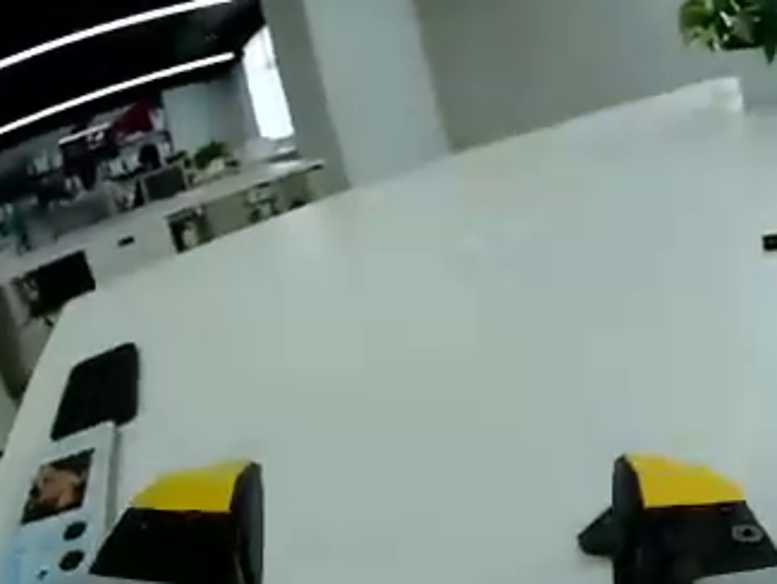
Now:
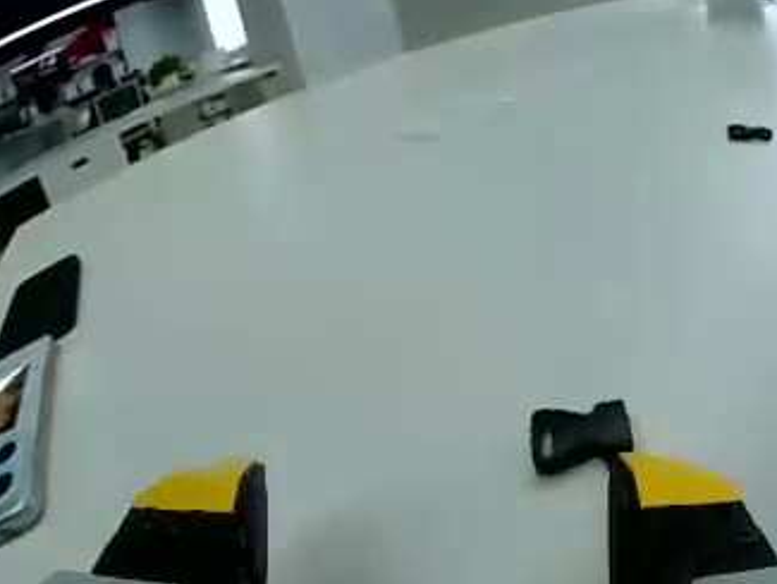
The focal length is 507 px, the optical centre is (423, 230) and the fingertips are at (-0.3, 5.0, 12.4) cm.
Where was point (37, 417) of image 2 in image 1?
[104, 500]
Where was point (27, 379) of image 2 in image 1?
[92, 462]
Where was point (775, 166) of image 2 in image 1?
out of view
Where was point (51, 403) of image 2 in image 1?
[116, 487]
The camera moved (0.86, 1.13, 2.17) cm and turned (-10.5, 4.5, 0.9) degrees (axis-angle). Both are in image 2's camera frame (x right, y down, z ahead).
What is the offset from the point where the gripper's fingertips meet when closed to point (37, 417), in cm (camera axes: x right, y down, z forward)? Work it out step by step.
In image 1: (104, 500)
Lens distortion: too large to triangulate
Depth ~ 17.2 cm
Right of the camera ~ -17.9 cm
Down from the camera ~ 8.7 cm
From the fingertips = (right, down, depth) - fingertips = (-17.9, 8.7, 17.2) - (-0.3, 5.0, 12.4) = (-17.6, 3.7, 4.8) cm
Is that point where the fingertips would close? no
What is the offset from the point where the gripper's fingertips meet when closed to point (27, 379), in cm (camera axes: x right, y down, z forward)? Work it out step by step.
In image 1: (92, 462)
Lens distortion: too large to triangulate
Depth ~ 20.3 cm
Right of the camera ~ -21.4 cm
Down from the camera ~ 8.0 cm
From the fingertips = (right, down, depth) - fingertips = (-21.4, 8.0, 20.3) - (-0.3, 5.0, 12.4) = (-21.1, 3.0, 7.9) cm
Is that point where the fingertips would close? no
